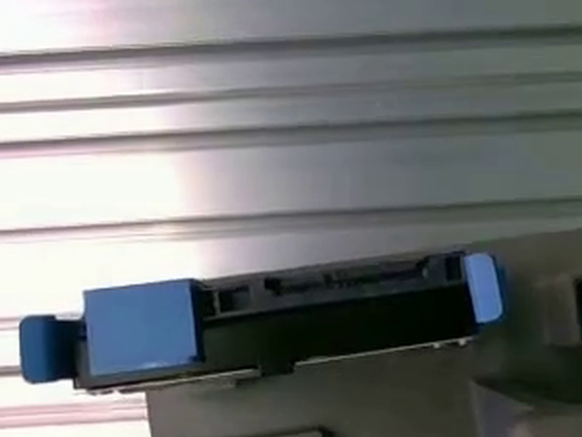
Operator: Point 188,12 — depth? Answer in a sentence.
Robot: It's about 36.9 cm away.
Operator: Find the depth of point 221,432. Tell me briefly.
Robot: Estimated at 33.0 cm.
Operator: What distance separates point 327,84 from the camera? Answer in a sentence.
Robot: It's roughly 35.7 cm from the lens.
Operator: Checking: how far is point 182,66 from my camera right now? Tell me briefly.
Robot: Estimated at 36.5 cm.
Operator: Depth reading at point 209,14? Tell me briefly.
Robot: About 36.7 cm from the camera.
